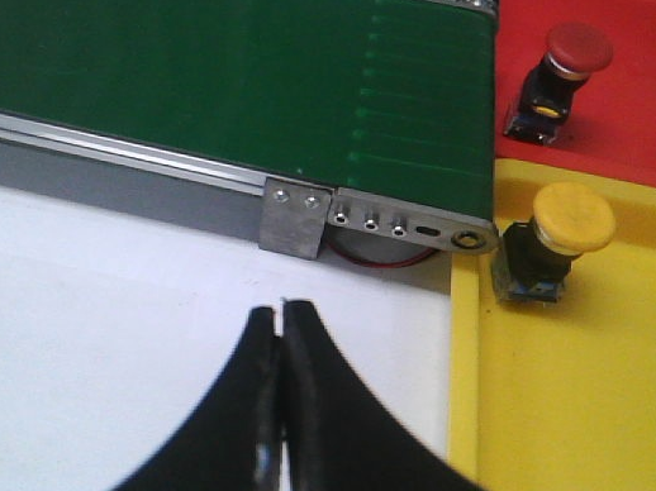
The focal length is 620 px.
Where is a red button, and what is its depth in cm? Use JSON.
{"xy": [579, 46], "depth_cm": 36.0}
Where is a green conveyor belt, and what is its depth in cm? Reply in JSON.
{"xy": [75, 27], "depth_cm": 34.6}
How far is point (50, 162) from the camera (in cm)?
37.8
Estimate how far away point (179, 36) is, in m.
0.35
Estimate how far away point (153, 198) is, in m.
0.37
